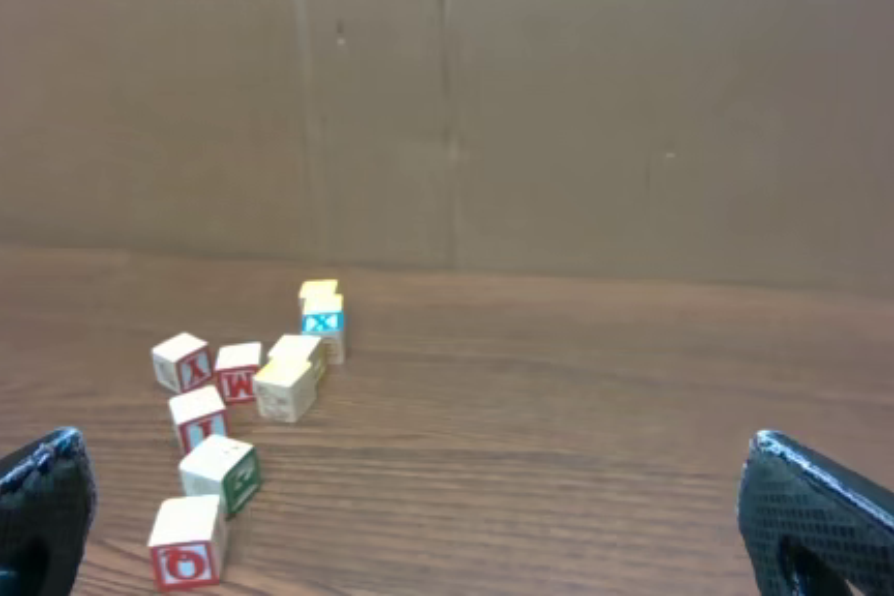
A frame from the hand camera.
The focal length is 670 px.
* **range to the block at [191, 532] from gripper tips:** 278 millimeters
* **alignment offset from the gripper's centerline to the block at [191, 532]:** left by 108 millimeters; down by 201 millimeters
